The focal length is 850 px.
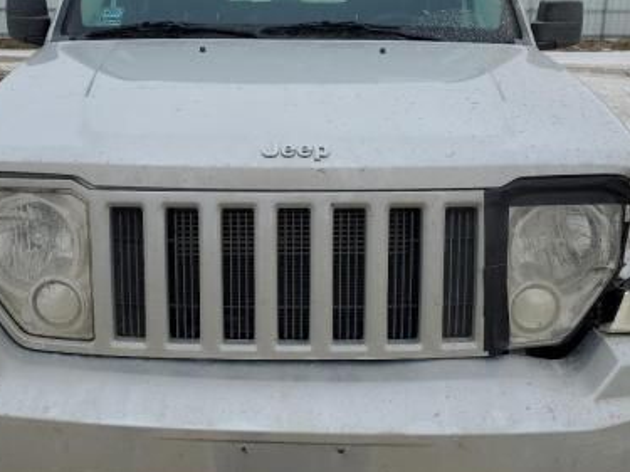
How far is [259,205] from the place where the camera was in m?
1.95

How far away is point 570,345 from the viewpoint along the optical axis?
2140 mm

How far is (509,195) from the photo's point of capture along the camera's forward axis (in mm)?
2034

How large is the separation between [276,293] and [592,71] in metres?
18.5

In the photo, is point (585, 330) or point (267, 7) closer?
point (585, 330)

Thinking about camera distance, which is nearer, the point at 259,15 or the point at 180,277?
the point at 180,277

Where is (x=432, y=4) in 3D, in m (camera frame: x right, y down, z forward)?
(0.46, -0.91, 3.33)

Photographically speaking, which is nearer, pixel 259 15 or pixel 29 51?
pixel 259 15

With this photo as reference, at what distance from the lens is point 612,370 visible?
198 cm

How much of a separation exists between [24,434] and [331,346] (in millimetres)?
731

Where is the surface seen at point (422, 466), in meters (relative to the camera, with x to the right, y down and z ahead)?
(0.24, 0.51, 1.90)

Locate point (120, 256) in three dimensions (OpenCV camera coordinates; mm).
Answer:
(-463, 48, 2019)

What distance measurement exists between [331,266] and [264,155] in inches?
11.9

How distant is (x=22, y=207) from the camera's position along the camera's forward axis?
2.06m

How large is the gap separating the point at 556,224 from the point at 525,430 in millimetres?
521

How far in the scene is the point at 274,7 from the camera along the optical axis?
10.7ft

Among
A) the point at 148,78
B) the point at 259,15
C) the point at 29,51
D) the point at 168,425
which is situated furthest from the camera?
the point at 29,51

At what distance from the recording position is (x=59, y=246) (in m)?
2.06

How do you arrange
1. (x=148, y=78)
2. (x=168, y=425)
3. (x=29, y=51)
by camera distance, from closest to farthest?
(x=168, y=425) < (x=148, y=78) < (x=29, y=51)

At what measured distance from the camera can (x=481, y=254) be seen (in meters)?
2.04

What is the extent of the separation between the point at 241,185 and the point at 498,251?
0.63 meters

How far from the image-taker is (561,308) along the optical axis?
2127 mm

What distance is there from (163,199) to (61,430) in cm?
57
